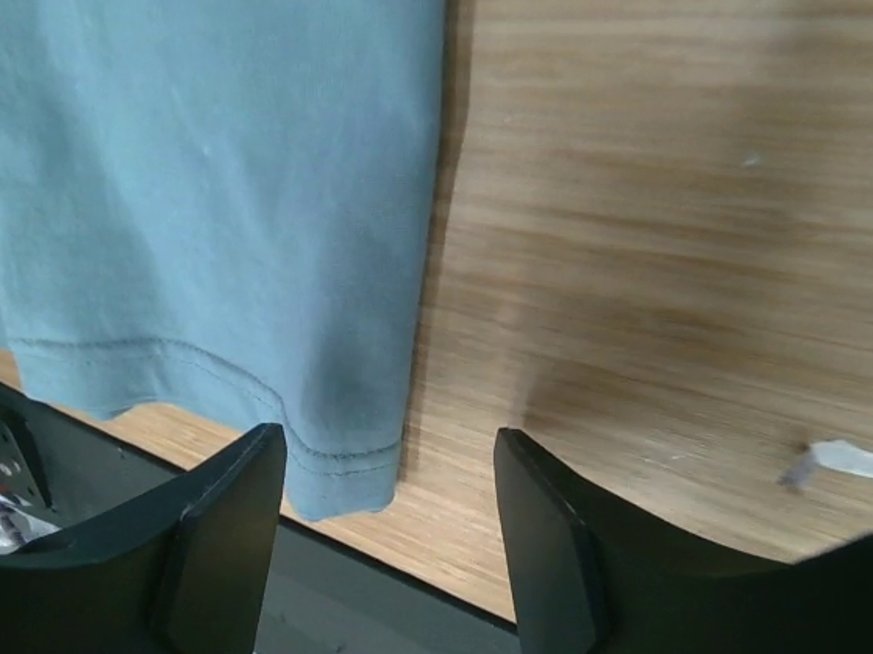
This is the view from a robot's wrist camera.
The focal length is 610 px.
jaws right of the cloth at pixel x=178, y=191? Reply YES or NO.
YES
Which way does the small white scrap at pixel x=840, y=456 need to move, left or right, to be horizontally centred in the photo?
left
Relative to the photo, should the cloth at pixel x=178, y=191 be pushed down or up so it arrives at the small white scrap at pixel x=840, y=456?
down
